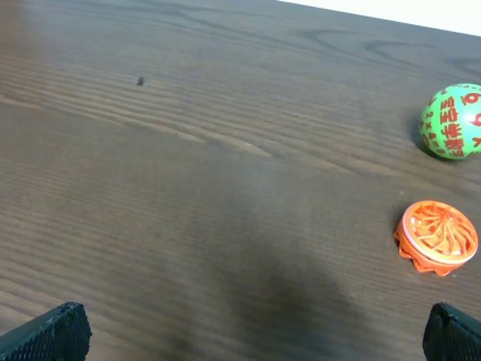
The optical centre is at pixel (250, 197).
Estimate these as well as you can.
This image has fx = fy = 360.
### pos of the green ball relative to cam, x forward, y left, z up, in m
(0.291, -0.173, 0.060)

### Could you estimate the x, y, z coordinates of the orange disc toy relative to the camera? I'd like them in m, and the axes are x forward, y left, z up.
(0.243, -0.127, -0.026)

